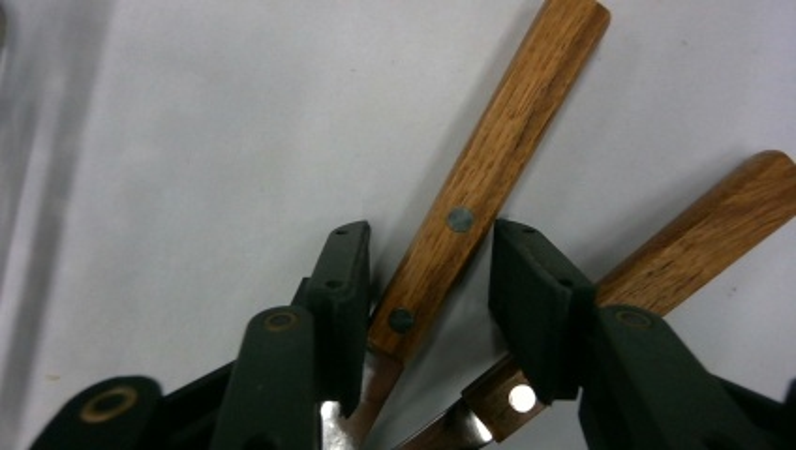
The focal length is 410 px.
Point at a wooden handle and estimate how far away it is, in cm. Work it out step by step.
Pixel: (571, 23)
Edge pixels: (459, 161), (509, 190)
Size in pixels = sqrt((509 - 459)^2 + (190 - 161)^2) = 58 px
Physical size ≈ 1.4 cm
Depth = focal length * physical size / size in pixels = 410 * 1.4 / 58 = 9.9 cm
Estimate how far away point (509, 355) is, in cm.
9.1
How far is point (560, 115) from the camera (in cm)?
10.6
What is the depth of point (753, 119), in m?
0.105
